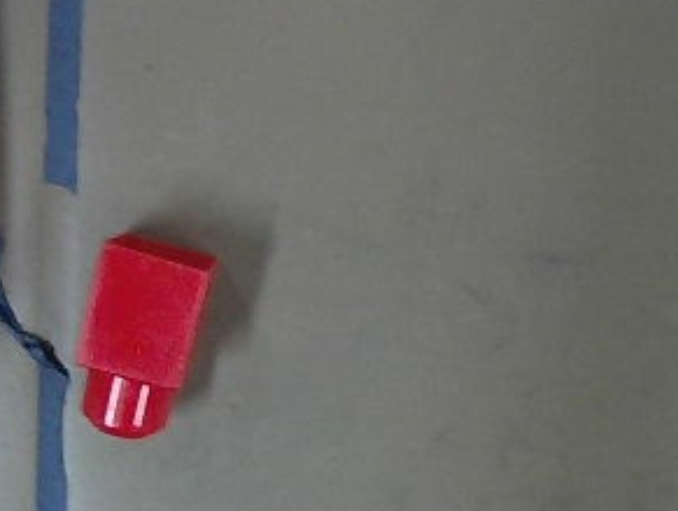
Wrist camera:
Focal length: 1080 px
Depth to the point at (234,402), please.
approximately 0.348 m
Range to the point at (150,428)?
approximately 0.324 m
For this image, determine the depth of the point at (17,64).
approximately 0.336 m
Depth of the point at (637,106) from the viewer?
approximately 0.335 m
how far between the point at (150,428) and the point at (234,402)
approximately 0.033 m
